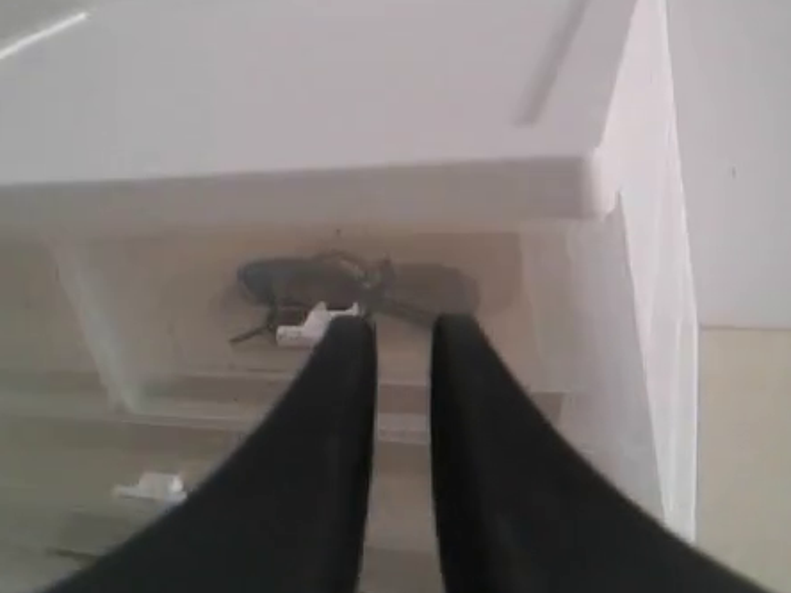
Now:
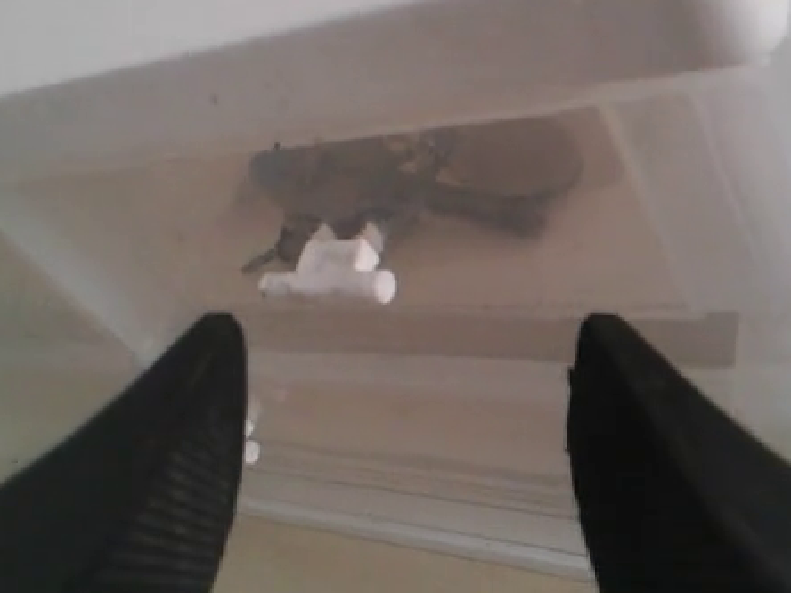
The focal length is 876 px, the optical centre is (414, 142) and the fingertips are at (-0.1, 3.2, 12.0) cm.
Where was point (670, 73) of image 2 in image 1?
[561, 218]
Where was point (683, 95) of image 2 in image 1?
[563, 232]
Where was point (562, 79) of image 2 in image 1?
[512, 209]
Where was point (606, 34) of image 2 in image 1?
[538, 191]
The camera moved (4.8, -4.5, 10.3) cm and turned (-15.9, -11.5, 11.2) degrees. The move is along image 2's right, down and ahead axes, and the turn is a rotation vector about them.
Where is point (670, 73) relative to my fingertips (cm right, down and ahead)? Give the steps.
Match in image 1: (561, 218)
Lens distortion: small
Corrected for the turn = (561, 218) rotated by (15.9, 11.5, -11.2) degrees = (744, -80)
Parallax in y = -80 - 73 = -153 px
Pixels from centre = -80 - 142 = -222 px
Depth = (focal length * move down - pixels from centre * move ahead) / parallax = (876 * (-4.5) - (-222) * 10.3) / (-153) = (-3942 - (-2286.6)) / (-153) = -1655.4 / (-153) = 10.8 cm
Right of the camera = (x - centre x) * depth / focal length = (670 - 414) * 10.8 / 876 = 3.2 cm
Down from the camera = (y - centre y) * depth / focal length = (73 - 142) * 10.8 / 876 = -0.9 cm
Offset = (right, down, depth) - fingertips = (3.2, -0.9, 10.8) - (-0.1, 3.2, 12.0) = (3.3, -4.1, -1.2) cm
Would the fingertips close on that exact spot? no
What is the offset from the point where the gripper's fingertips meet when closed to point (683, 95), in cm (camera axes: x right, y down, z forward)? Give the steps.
Match in image 1: (563, 232)
Lens distortion: small
Corrected for the turn = (563, 232) rotated by (15.9, 11.5, -11.2) degrees = (748, -66)
Parallax in y = -66 - 95 = -161 px
Pixels from centre = -66 - 142 = -208 px
Depth = (focal length * move down - pixels from centre * move ahead) / parallax = (876 * (-4.5) - (-208) * 10.3) / (-161) = (-3942 - (-2142.4)) / (-161) = -1799.6 / (-161) = 11.2 cm
Right of the camera = (x - centre x) * depth / focal length = (683 - 414) * 11.2 / 876 = 3.4 cm
Down from the camera = (y - centre y) * depth / focal length = (95 - 142) * 11.2 / 876 = -0.6 cm
Offset = (right, down, depth) - fingertips = (3.4, -0.6, 11.2) - (-0.1, 3.2, 12.0) = (3.5, -3.8, -0.8) cm
Would the fingertips close on that exact spot? no
